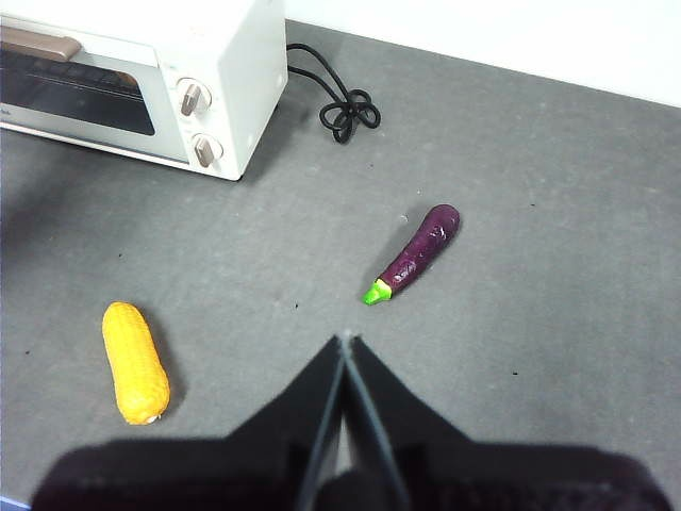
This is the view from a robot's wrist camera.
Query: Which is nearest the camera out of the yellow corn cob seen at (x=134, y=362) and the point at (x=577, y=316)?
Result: yellow corn cob seen at (x=134, y=362)
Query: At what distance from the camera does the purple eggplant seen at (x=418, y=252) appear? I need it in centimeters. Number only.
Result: 54.8
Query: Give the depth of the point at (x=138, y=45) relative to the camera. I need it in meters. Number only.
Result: 0.462
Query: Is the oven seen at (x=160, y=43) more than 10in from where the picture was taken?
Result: Yes
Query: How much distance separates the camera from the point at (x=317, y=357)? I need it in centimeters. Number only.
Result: 11.1
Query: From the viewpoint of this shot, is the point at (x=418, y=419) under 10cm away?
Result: Yes
